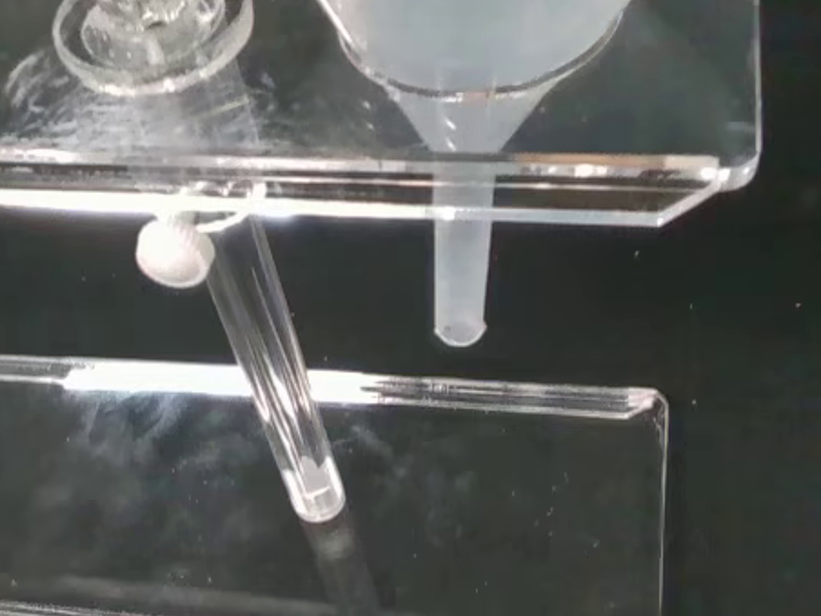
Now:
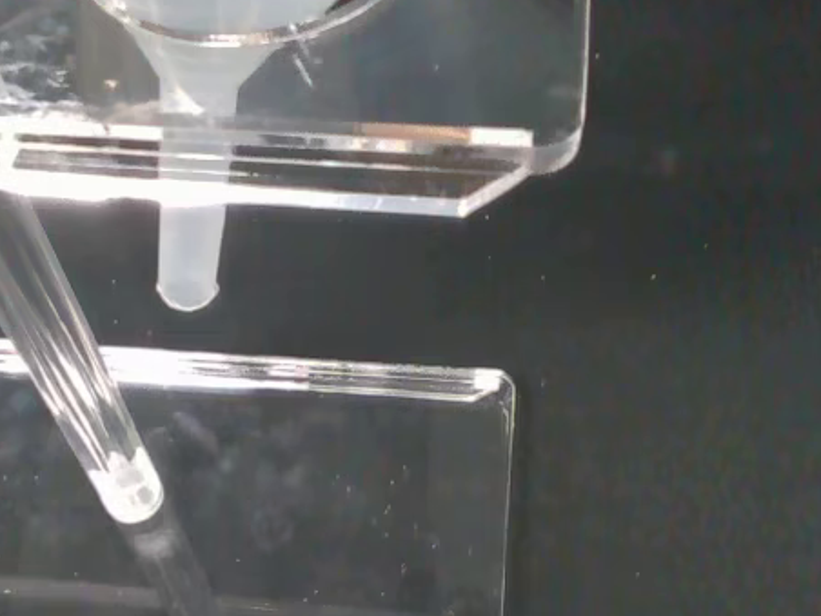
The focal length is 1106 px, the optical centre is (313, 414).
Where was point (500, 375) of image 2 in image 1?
[653, 393]
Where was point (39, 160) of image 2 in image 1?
[321, 191]
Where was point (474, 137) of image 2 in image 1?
[670, 163]
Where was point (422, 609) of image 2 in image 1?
[583, 602]
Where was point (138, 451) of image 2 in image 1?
[327, 457]
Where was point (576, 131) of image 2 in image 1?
[754, 157]
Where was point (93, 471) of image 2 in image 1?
[288, 473]
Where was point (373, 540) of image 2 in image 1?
[536, 541]
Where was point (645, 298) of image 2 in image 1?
[790, 325]
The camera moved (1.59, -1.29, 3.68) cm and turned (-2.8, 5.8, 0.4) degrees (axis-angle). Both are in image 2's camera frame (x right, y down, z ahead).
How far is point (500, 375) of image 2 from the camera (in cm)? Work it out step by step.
In image 1: (653, 393)
Lens distortion: small
Corrected for the turn = (653, 393) rotated by (2.8, -5.8, -0.4) degrees = (534, 338)
Parallax in y = 338 - 375 = -37 px
Pixels from centre = 338 - 414 = -76 px
Depth = (focal length * move down - pixels from centre * move ahead) / parallax = (1106 * (-1.29) - (-76) * 3.68) / (-37) = (-1426.74 - (-279.68)) / (-37) = -1147.06 / (-37) = 31.0 cm
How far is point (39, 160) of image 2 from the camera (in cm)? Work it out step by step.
In image 1: (321, 191)
Lens distortion: small
Corrected for the turn = (321, 191) rotated by (2.8, -5.8, -0.4) degrees = (206, 133)
Parallax in x = 206 - 39 = 167 px
Pixels from centre = 206 - 313 = -107 px
Depth = (focal length * move right - pixels from centre * move ahead) / parallax = (1106 * 1.59 - (-107) * 3.68) / 167 = (1758.54 - (-393.76)) / 167 = 2152.3 / 167 = 12.9 cm
